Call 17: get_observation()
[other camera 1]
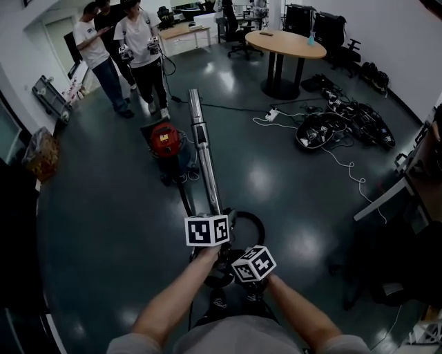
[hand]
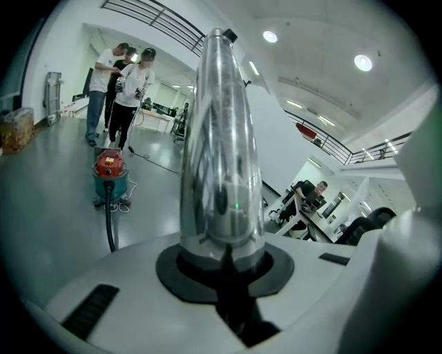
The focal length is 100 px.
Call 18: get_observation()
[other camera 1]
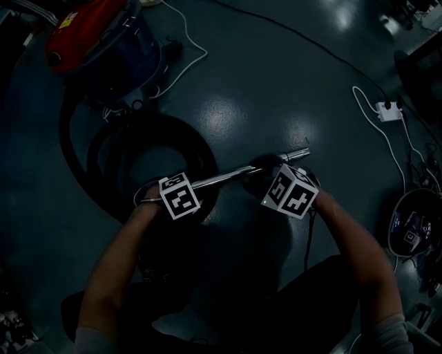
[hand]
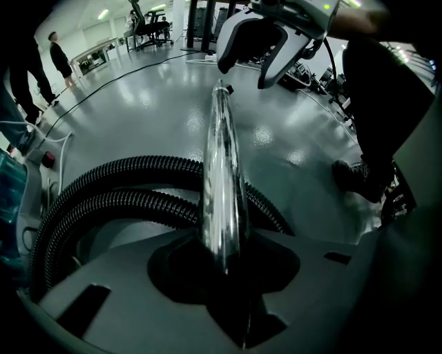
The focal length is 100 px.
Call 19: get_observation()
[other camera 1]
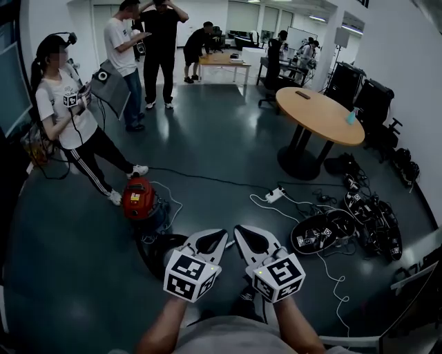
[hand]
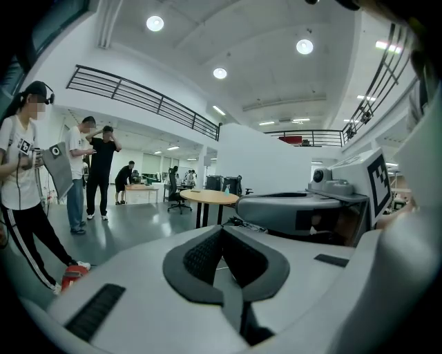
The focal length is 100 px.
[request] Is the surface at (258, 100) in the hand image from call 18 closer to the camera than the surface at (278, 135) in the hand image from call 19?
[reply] Yes
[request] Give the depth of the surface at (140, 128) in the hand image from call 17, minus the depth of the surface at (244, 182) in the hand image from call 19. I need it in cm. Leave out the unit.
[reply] -145
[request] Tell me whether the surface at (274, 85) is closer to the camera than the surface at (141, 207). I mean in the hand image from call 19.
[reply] No
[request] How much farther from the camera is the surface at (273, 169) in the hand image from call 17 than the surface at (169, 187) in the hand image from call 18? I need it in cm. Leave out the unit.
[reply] 367
